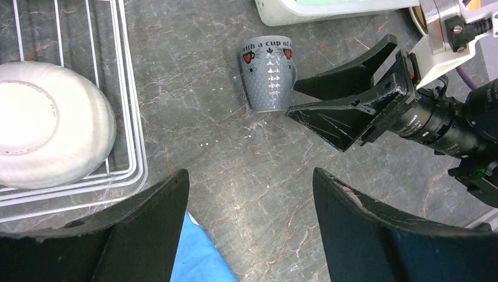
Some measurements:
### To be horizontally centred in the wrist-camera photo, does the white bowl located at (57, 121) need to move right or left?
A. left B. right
B

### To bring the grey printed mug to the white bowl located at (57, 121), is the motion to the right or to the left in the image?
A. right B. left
B

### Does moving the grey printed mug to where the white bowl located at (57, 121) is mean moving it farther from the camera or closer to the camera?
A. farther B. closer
B

